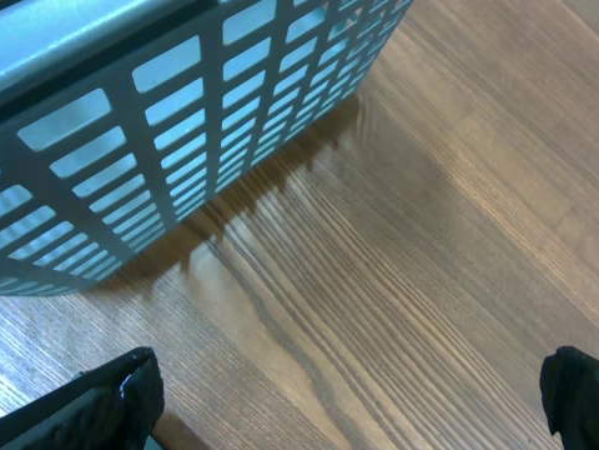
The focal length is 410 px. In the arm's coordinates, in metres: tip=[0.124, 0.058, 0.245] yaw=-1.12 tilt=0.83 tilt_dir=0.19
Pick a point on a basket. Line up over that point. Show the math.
Basket: at (146, 139)
Spot straight below the gripper: (269, 366)
Gap right in the image ≈ -0.073 m
Gap up in the image ≈ 0.090 m
Image right, in the arm's axes = (cos(yaw), sin(yaw)) = (cos(-1.12), sin(-1.12)) = (0.436, -0.900)
Image up, in the arm's axes = (-sin(yaw), cos(yaw)) = (0.900, 0.436)
Move = gap right × image right + gap up × image up = -0.073 × (0.436, -0.900) + 0.090 × (0.900, 0.436) = (0.049, 0.105) m
Target = tip + move = (0.124, 0.058) + (0.049, 0.105) = (0.173, 0.163) m
Length of the move = √(0.049² + 0.105²) = 0.116 m
Lined up to begin with (within 0.02 m)? 0.116 ≥ 0.02, so no
